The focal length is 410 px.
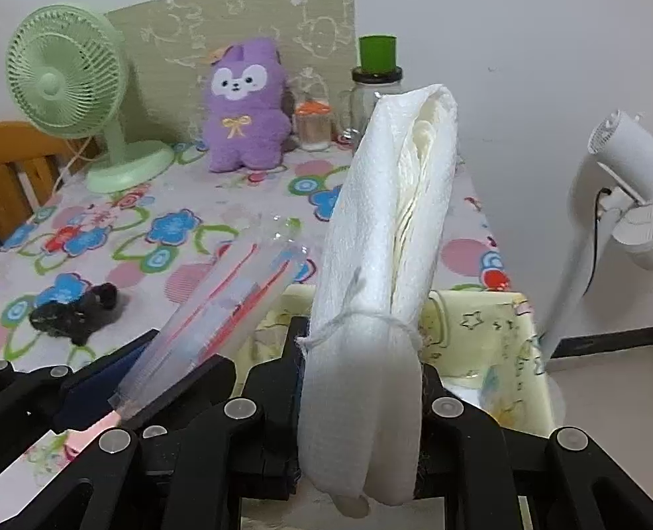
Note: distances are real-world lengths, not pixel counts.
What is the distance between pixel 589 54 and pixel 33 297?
3.071 ft

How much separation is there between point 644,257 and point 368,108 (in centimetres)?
50.7

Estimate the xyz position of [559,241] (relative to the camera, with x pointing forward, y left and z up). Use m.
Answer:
(0.805, -0.520, 0.042)

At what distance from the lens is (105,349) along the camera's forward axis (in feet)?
1.147

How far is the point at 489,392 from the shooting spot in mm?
251

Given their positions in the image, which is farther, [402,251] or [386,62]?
[386,62]

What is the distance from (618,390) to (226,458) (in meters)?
1.336

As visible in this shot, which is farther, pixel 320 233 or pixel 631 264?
pixel 631 264

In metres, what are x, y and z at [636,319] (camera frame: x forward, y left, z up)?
(0.997, -0.957, -0.197)

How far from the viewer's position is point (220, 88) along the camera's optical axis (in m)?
0.574

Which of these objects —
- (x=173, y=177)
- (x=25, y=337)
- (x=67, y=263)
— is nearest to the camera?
(x=25, y=337)

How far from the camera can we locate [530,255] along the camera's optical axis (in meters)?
0.836

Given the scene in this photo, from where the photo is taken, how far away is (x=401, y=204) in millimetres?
73

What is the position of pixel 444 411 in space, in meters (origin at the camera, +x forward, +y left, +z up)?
(0.080, -0.024, -0.031)

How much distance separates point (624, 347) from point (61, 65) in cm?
159.3

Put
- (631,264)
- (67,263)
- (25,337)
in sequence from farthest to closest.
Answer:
(631,264) → (67,263) → (25,337)

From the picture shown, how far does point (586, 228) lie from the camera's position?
77.4cm

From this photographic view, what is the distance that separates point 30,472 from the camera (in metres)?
0.241

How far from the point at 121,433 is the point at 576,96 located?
799mm

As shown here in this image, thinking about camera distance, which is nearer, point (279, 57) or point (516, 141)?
point (279, 57)

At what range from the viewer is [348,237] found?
80mm

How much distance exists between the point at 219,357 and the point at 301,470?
71 mm

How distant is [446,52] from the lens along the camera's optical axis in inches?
23.15
